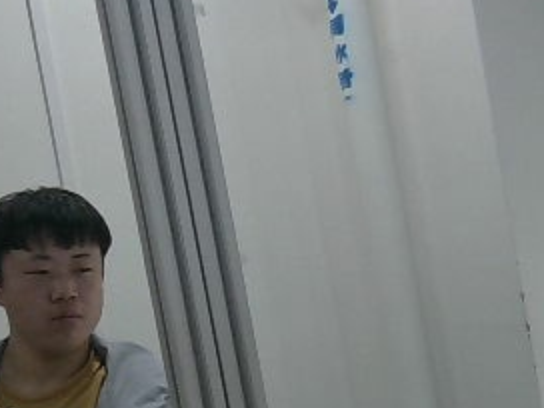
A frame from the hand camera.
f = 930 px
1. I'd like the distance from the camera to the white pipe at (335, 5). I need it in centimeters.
272.9 cm
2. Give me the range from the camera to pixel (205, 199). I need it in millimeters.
646 mm
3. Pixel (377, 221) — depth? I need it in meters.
2.746 m
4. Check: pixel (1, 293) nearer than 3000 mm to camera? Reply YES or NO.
YES
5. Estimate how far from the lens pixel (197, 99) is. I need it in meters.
0.657 m
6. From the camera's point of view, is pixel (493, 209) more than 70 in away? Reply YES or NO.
YES
